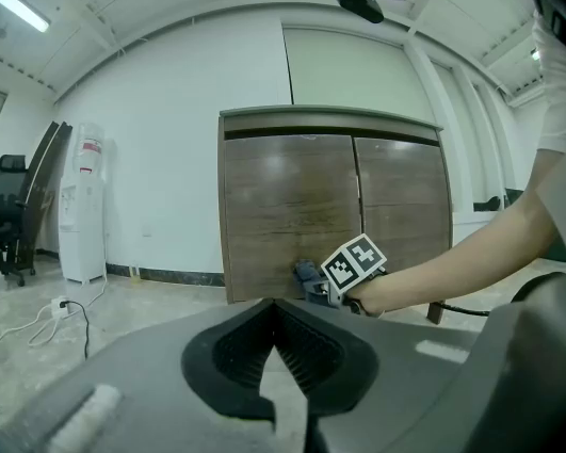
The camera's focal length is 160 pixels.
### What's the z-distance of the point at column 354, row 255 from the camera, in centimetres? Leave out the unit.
26.0

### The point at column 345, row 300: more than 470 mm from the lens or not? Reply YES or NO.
NO.

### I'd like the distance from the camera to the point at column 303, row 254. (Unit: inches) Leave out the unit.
16.4

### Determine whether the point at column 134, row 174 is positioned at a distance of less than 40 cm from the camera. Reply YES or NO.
NO.

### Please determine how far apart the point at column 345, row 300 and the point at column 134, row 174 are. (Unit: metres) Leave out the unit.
1.459

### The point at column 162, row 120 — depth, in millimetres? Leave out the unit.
870

